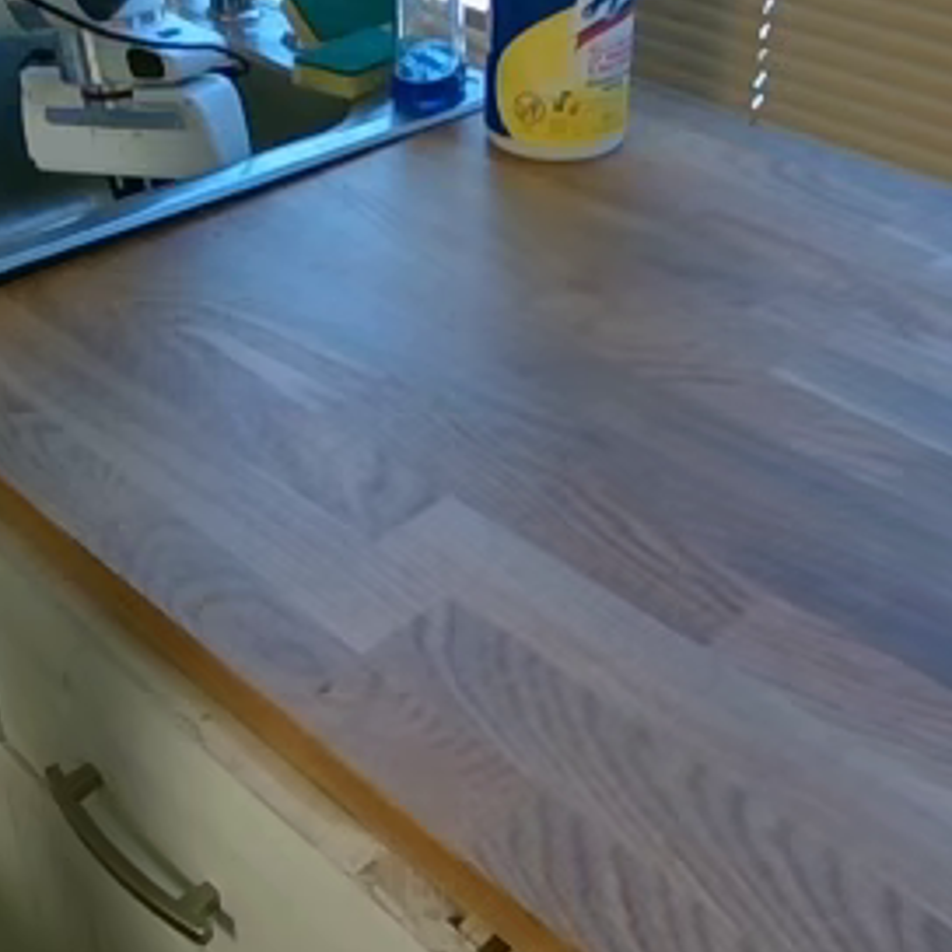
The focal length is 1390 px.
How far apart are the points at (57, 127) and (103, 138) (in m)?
0.047
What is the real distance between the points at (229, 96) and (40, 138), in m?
0.184
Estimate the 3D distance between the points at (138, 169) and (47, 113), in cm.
9.3
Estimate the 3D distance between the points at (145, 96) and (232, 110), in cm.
6.3
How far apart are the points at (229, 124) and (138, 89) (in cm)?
7.0
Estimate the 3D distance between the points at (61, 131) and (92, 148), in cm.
3.2
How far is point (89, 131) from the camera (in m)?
1.063
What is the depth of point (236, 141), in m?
1.014
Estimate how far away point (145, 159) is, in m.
1.045
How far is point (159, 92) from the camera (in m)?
0.997
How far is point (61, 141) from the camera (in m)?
1.083
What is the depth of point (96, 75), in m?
1.003
